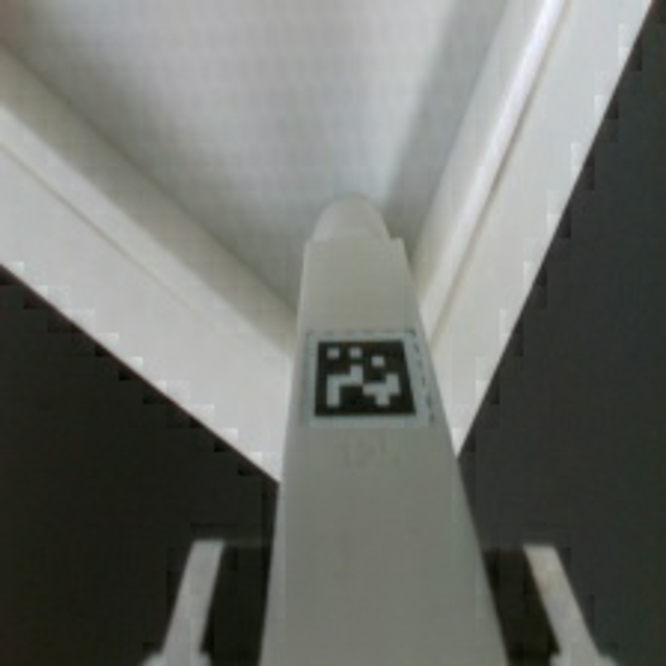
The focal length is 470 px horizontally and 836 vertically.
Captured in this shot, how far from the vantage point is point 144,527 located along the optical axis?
20.6 cm

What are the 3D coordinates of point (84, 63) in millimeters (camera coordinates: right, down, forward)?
(-87, -51, 162)

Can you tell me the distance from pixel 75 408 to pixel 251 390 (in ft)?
0.274

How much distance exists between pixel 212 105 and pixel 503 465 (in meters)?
0.146

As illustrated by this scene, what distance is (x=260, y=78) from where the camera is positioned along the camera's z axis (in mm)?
165

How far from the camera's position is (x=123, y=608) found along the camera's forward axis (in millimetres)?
215

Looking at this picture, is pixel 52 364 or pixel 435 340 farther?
pixel 52 364

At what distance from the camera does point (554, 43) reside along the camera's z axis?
0.140m

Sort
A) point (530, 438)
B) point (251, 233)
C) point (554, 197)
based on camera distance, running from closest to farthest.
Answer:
point (554, 197) → point (251, 233) → point (530, 438)

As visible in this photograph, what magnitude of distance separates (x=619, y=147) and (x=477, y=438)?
0.273ft

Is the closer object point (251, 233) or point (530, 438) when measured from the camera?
point (251, 233)

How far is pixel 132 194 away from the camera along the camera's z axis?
0.159m

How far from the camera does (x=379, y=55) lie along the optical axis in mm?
165

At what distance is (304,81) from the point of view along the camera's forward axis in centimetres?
16.6

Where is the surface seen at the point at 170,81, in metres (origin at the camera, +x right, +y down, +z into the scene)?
(-0.058, -0.048, 0.165)

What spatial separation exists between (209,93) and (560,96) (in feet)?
0.378

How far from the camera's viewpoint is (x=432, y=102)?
169 mm

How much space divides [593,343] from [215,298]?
0.493 ft

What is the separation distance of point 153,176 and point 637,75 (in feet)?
0.581

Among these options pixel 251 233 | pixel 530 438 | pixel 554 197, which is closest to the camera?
pixel 554 197

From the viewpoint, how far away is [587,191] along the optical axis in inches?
7.06

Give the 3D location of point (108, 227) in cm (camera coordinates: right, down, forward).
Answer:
(-7.2, -1.8, 14.8)

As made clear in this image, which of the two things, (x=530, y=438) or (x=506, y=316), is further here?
(x=530, y=438)
